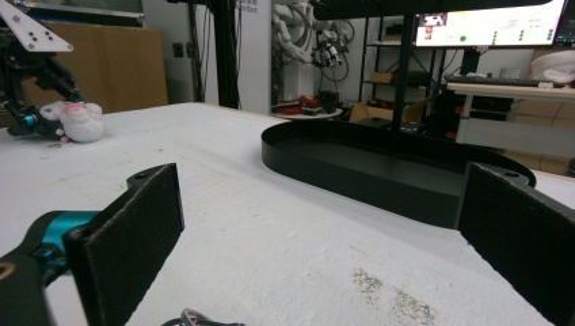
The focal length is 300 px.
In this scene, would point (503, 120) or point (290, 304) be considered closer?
point (290, 304)

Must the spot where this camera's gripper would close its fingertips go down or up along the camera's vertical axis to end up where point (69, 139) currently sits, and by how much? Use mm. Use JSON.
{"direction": "up", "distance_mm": 42}

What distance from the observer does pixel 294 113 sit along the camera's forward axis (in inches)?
126.09

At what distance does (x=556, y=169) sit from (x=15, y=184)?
2.638 metres

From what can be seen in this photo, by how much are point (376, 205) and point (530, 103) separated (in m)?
1.984

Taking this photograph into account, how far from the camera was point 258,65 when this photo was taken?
8.726ft

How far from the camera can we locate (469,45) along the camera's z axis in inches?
58.72

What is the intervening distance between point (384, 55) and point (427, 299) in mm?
3634

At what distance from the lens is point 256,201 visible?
278 mm

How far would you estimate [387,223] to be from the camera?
244mm

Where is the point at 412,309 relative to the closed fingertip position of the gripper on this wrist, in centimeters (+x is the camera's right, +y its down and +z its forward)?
(6.1, 7.5, 5.2)

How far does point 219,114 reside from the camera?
63.6cm

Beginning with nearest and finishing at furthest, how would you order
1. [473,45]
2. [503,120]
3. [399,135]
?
[399,135] < [473,45] < [503,120]

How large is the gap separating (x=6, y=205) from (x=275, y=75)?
3232 mm

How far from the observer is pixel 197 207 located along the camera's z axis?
0.265 m

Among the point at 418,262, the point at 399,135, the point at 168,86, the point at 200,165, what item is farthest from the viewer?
the point at 168,86

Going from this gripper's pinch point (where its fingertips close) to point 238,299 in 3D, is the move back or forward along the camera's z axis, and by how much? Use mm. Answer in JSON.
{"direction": "forward", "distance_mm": 57}

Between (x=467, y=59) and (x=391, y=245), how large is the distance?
1.776m

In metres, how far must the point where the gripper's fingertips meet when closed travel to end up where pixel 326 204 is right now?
0.167

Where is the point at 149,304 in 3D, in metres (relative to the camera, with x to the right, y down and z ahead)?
(-0.077, 0.080, 0.165)

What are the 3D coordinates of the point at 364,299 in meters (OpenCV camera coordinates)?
(0.044, 0.079, 0.170)

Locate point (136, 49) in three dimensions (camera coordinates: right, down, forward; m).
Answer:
(-0.959, -0.716, 1.858)

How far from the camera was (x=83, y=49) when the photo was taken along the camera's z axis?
165.6 cm

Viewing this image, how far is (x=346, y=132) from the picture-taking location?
437 millimetres

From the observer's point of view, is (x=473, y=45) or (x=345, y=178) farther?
(x=473, y=45)

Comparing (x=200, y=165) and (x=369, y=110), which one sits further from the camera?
(x=369, y=110)

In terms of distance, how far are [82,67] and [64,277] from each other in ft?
6.306
